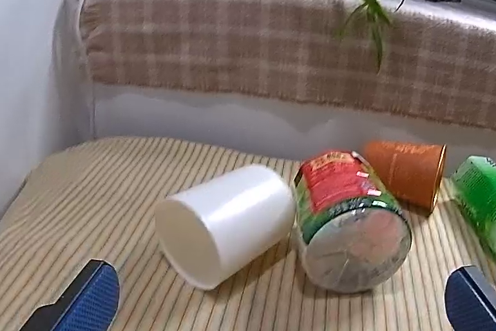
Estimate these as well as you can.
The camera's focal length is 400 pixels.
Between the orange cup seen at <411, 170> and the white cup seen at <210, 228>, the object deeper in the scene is the orange cup.
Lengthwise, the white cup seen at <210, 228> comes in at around 11.3cm.
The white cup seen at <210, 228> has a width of 6.7cm.
